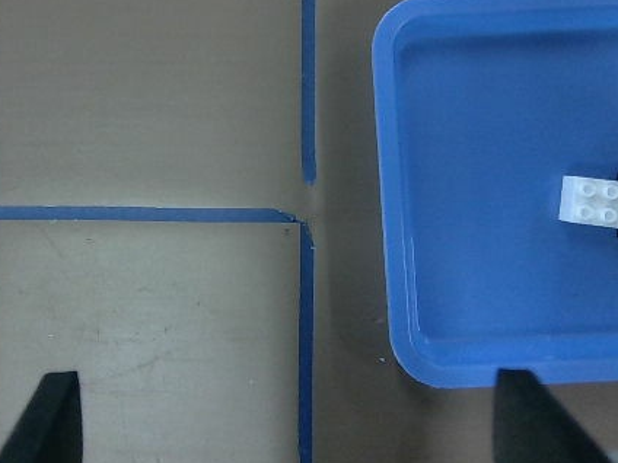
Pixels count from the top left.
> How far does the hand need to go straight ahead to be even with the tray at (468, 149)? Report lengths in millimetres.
331 mm
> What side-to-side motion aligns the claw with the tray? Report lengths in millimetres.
right 151 mm
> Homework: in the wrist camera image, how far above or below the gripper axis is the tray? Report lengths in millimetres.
up 10 mm
